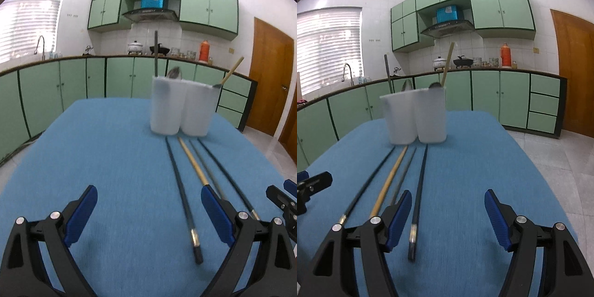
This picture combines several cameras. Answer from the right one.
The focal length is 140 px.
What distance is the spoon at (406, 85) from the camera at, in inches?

About 12.5 inches.

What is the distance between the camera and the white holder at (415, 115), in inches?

Estimated at 11.9 inches.

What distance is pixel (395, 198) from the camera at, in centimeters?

About 18.0 centimeters from the camera.

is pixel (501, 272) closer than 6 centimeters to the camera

no

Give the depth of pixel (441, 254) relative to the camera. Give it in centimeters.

Somewhere near 10.7 centimeters.

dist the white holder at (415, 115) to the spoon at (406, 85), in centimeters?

I'd say 9.0 centimeters.

